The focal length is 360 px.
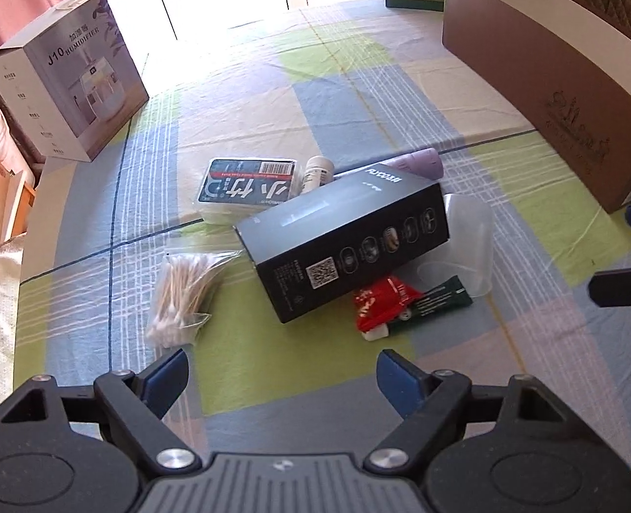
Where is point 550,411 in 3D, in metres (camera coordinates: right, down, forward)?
(0.062, 0.039, 0.074)

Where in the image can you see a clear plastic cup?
(468, 243)

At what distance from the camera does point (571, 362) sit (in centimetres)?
20.9

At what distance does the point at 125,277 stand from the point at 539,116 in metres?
0.45

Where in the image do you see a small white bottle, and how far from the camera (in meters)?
[317,172], 0.294 meters

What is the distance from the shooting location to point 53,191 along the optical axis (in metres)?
0.36

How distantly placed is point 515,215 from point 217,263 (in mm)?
252

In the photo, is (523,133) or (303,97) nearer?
(523,133)

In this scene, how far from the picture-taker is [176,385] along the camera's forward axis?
0.12 metres

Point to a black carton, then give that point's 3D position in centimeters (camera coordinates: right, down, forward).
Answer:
[346, 243], at (1.8, -0.7, 20.8)

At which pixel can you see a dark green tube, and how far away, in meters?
[434, 300], 0.239 meters

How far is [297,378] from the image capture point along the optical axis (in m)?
0.23

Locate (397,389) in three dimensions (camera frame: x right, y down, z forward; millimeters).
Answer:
(29, 45, 118)

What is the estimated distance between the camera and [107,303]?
0.27 meters

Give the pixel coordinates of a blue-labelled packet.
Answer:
(244, 189)

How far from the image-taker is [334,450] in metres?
0.20

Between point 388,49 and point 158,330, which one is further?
point 388,49

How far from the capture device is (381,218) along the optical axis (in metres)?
0.21

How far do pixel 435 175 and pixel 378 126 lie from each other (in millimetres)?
95

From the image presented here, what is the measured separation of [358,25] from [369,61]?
0.14 m

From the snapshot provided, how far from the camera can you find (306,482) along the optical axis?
5.4 cm

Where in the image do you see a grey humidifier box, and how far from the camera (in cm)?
[70,82], 30.5 cm

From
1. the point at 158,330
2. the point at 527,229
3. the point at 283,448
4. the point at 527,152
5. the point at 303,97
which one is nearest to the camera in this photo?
the point at 283,448
